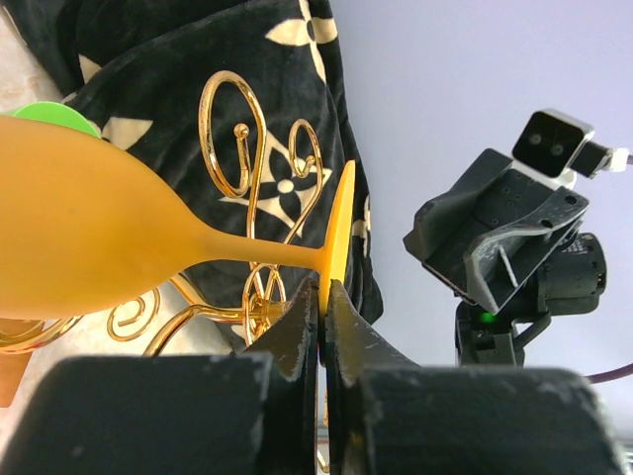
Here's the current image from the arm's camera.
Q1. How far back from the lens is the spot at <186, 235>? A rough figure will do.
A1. 14 cm.

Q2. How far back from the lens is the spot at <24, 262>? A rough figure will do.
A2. 12 cm.

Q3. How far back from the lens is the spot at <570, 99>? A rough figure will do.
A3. 56 cm.

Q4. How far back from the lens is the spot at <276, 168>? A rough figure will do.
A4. 51 cm.

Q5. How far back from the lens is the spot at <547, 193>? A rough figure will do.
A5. 27 cm.

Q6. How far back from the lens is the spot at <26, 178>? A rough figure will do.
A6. 12 cm.

